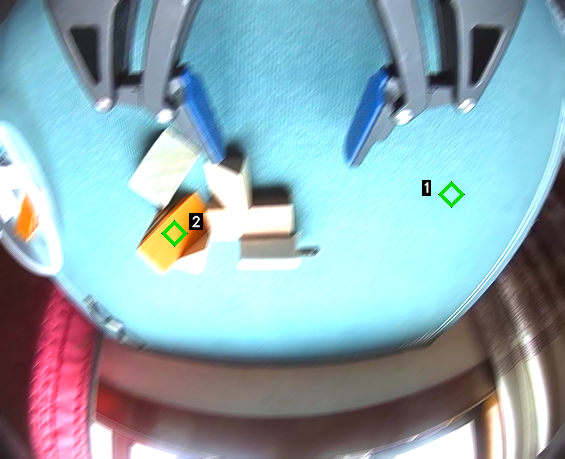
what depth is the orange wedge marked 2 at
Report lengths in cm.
15.4
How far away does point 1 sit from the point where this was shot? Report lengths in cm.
15.8
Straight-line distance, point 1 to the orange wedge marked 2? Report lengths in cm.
22.7
